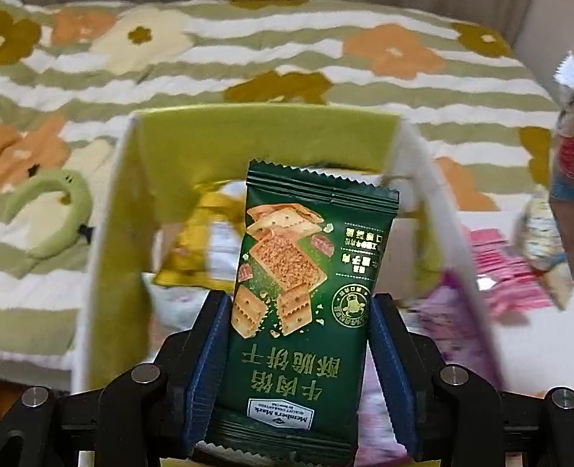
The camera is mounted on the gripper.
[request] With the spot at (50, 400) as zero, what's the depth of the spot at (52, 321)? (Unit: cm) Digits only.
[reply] 40.7
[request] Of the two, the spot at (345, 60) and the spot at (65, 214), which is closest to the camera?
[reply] spot at (65, 214)
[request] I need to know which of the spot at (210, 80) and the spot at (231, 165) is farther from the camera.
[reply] spot at (210, 80)
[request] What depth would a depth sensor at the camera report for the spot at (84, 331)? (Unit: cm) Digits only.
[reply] 19.2
